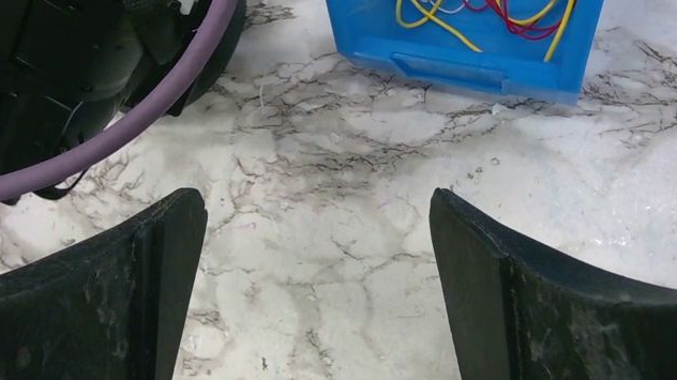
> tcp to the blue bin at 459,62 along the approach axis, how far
Approximately 13.5 cm
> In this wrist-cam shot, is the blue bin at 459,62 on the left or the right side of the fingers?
Right
